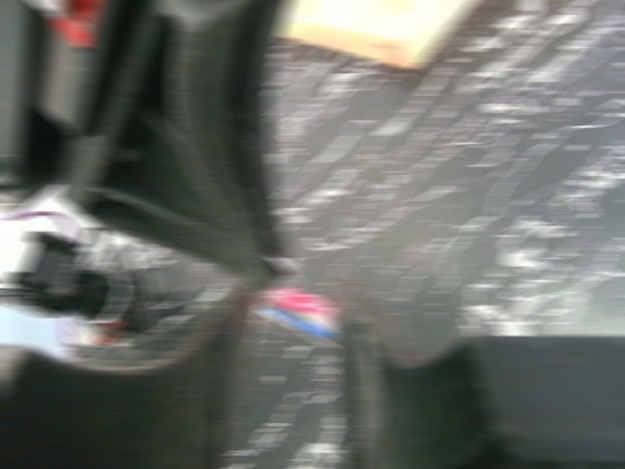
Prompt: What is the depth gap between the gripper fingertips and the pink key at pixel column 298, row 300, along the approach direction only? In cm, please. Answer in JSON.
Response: {"estimate_cm": 0.9}

